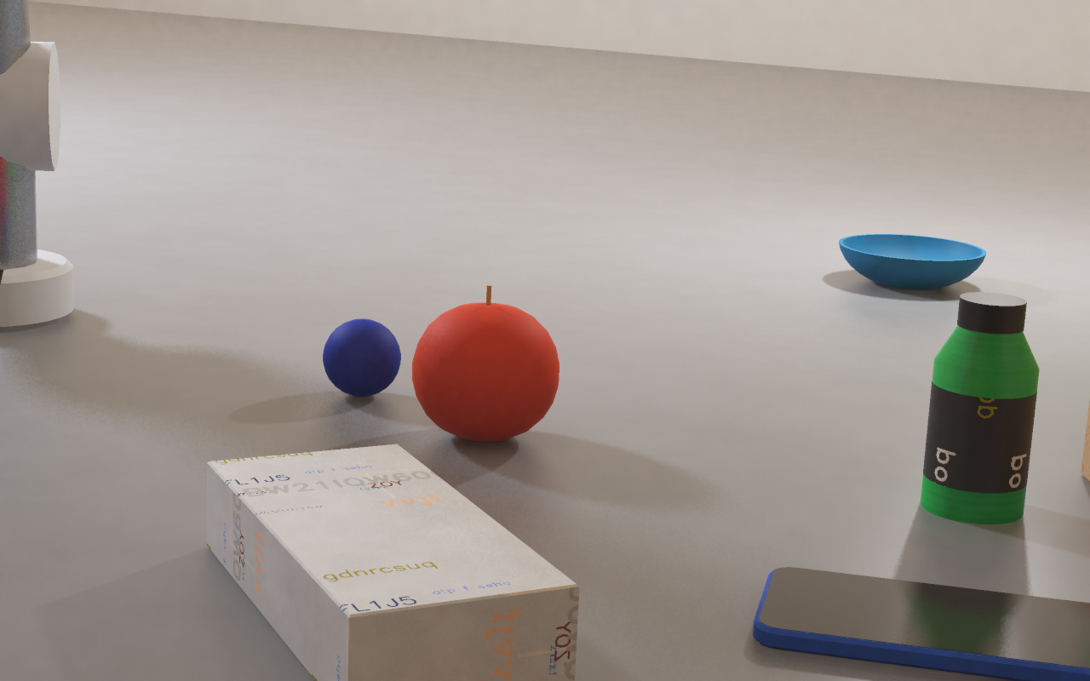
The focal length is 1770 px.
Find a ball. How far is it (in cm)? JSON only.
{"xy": [362, 357], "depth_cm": 95.5}
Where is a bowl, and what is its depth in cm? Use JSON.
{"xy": [911, 268], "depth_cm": 130.8}
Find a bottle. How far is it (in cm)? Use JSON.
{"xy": [981, 414], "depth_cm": 80.0}
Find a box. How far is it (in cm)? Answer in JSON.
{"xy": [387, 570], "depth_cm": 61.8}
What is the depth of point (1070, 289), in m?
1.367
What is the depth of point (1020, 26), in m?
3.213
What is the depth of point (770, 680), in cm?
63.3
